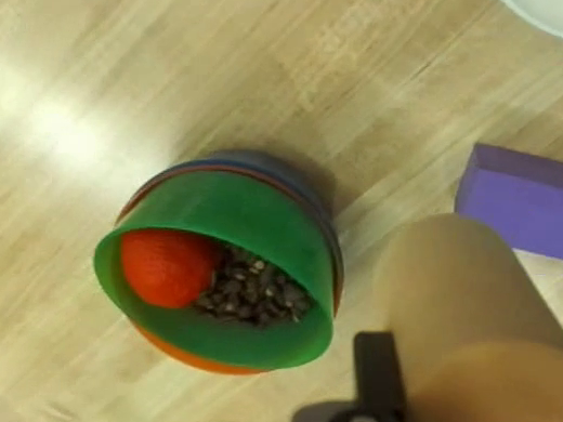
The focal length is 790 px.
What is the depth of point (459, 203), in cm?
40.1
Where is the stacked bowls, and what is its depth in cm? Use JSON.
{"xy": [230, 201], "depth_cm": 34.4}
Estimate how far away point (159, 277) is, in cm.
37.4
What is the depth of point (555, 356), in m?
0.139
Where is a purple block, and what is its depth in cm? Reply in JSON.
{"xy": [545, 209], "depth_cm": 38.0}
